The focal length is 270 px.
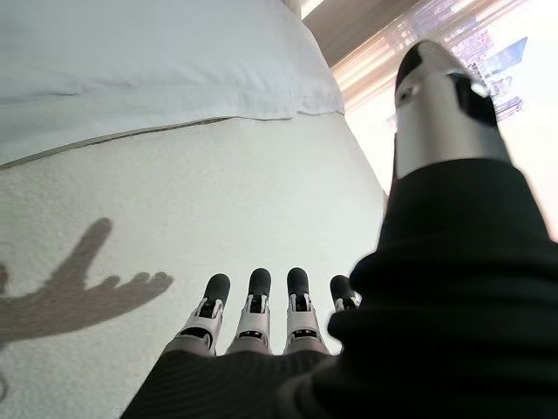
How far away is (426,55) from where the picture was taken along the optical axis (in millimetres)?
75

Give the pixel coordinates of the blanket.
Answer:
(218, 200)

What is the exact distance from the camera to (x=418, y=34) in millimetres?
1894
